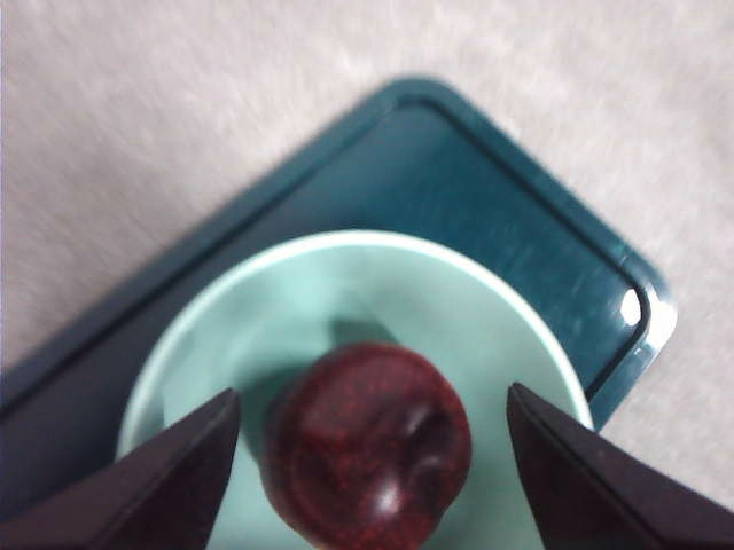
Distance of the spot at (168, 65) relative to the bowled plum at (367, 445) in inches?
7.4
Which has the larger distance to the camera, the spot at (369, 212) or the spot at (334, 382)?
spot at (369, 212)
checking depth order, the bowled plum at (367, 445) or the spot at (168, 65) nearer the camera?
bowled plum at (367, 445)
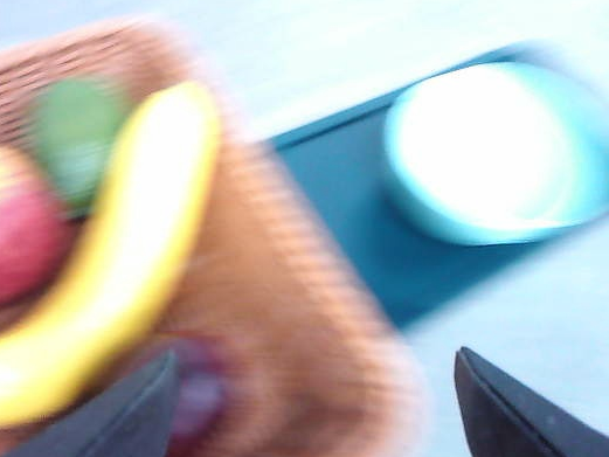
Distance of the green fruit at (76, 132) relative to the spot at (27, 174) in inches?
1.5
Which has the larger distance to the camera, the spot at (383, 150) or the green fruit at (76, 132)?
spot at (383, 150)
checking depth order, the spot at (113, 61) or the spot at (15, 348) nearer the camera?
spot at (15, 348)
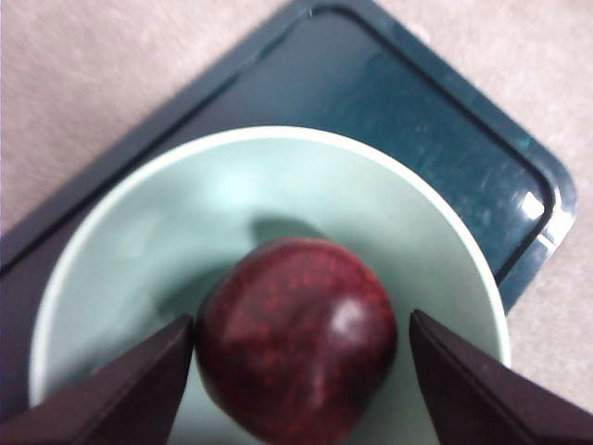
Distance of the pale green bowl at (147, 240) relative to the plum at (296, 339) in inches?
2.5
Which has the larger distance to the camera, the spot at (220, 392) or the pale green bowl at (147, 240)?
pale green bowl at (147, 240)
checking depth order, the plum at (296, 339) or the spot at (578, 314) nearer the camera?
plum at (296, 339)
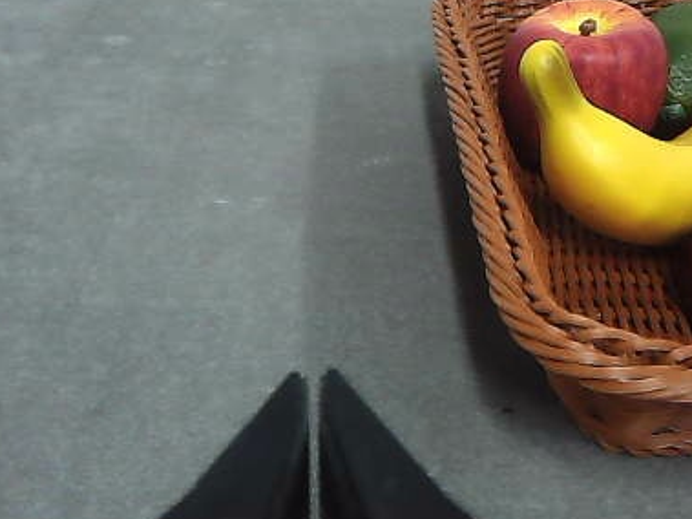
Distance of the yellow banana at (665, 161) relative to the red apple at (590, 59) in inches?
2.3
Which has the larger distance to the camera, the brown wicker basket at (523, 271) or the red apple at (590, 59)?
red apple
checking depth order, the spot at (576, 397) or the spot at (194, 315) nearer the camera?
spot at (576, 397)
